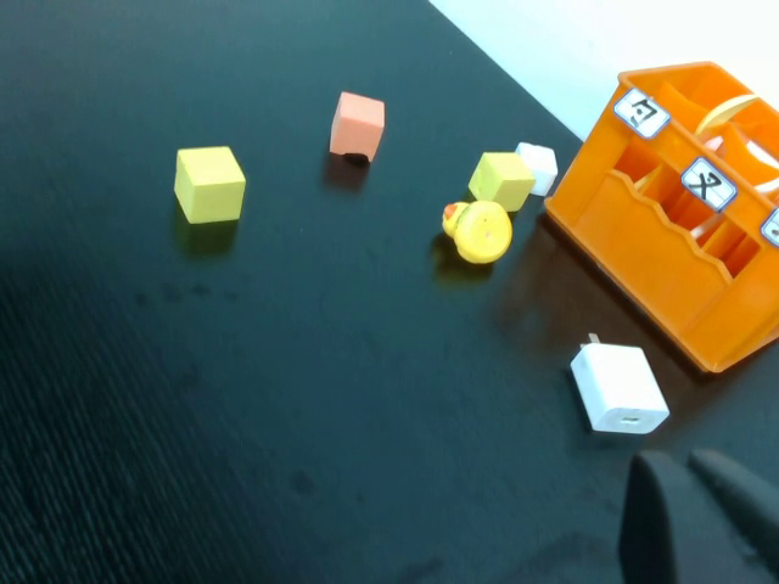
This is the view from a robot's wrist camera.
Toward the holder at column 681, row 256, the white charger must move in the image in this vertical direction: up.
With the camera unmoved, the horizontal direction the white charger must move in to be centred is left.
